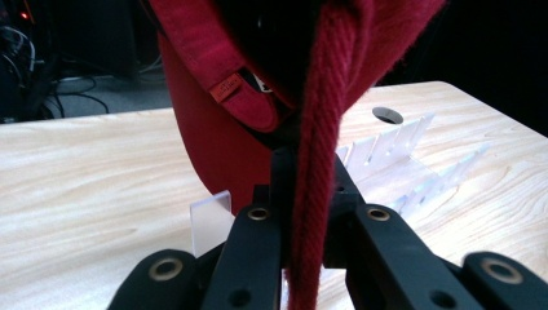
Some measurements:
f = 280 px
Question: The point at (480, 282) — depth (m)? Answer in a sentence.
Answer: The point at (480, 282) sits 0.054 meters from the camera.

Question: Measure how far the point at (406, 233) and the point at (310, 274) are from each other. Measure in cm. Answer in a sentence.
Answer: A string stretched from the point at (406, 233) to the point at (310, 274) would measure 2.6 centimeters.

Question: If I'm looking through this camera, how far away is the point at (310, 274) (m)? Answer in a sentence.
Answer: Measured from the camera, the point at (310, 274) is 0.073 meters away.

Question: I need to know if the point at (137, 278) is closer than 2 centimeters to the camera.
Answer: No

